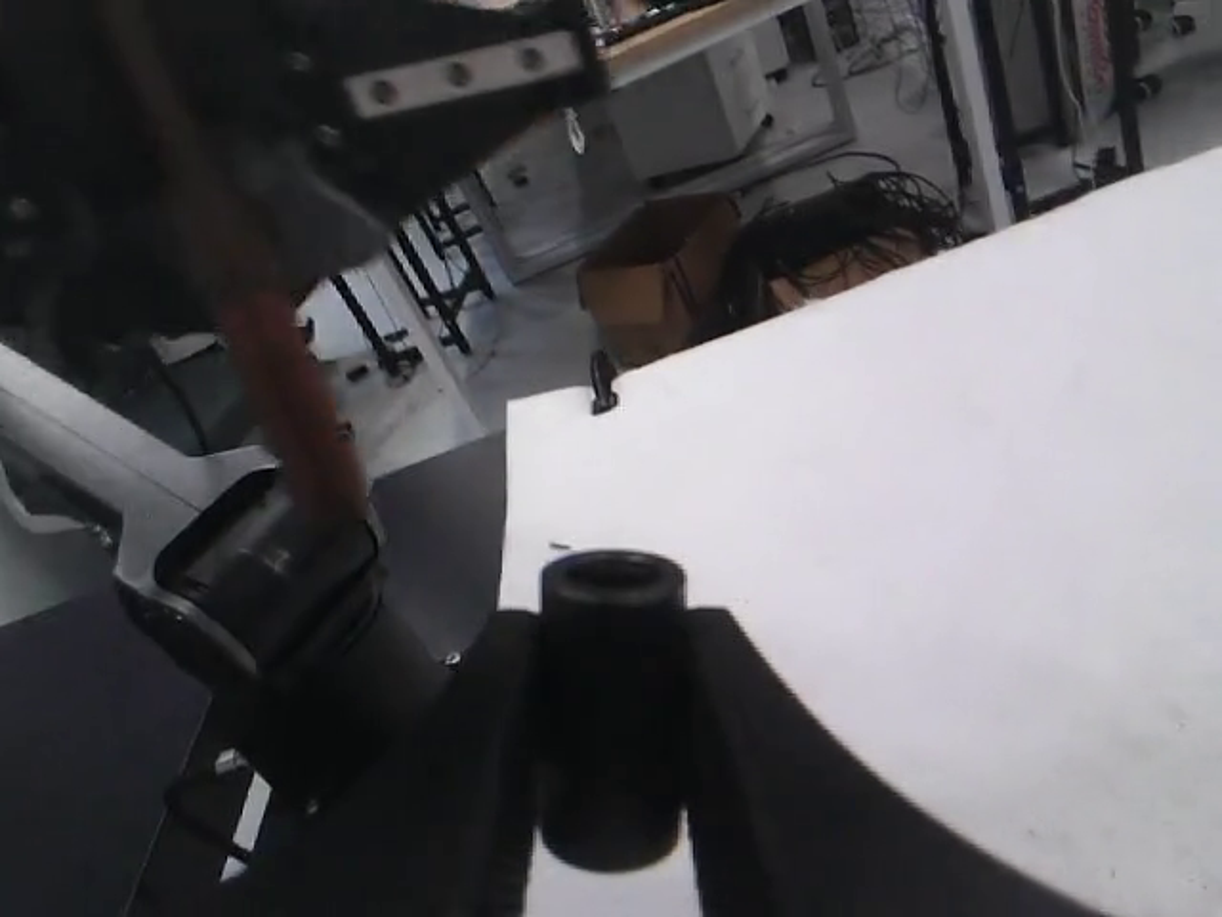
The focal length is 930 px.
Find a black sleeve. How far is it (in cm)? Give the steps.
Position in the image: (611, 767)
Edge pixels: (612, 550), (617, 871)
Size in the image = sqrt((617 - 612)^2 + (871 - 550)^2) = 321 px
True size ≈ 3.6 cm
Depth = focal length * true size / size in the image = 930 * 3.6 / 321 = 10.4 cm
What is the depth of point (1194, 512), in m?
0.42
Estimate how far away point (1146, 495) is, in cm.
44.2
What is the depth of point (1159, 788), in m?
0.34
